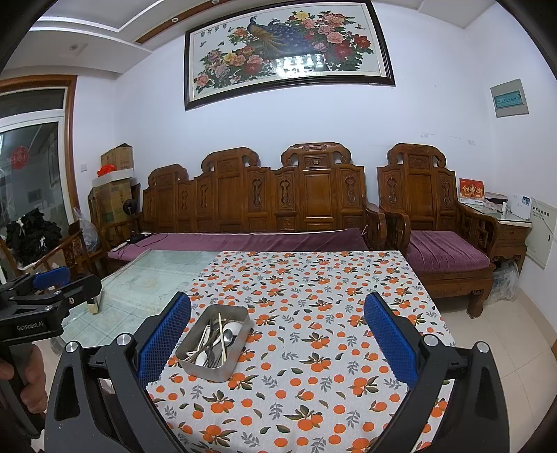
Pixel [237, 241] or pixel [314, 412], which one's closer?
Pixel [314, 412].
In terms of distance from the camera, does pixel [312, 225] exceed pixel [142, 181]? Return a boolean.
False
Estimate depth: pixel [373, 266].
About 2.5 ft.
